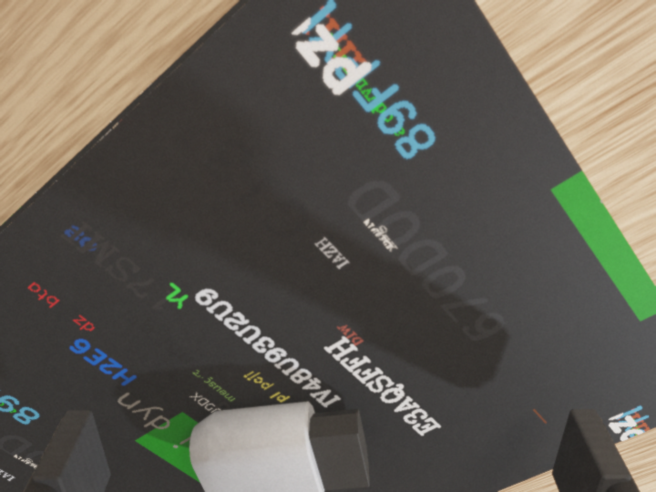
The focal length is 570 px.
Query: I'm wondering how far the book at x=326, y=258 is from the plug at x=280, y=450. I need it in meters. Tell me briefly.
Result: My estimate is 0.051 metres.
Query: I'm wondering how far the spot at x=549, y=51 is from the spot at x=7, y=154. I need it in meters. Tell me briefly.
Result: My estimate is 0.131 metres.
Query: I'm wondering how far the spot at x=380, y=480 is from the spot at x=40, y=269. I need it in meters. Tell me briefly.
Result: My estimate is 0.113 metres.
